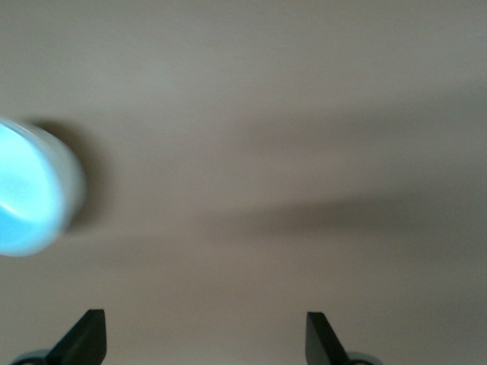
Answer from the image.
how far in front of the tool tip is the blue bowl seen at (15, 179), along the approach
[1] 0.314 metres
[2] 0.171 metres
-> 2
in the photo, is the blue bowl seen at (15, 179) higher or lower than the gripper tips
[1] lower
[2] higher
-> 2
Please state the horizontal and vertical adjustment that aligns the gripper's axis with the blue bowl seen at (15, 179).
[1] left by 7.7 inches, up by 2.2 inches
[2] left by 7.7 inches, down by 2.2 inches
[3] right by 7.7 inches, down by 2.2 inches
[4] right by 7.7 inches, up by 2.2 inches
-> 1
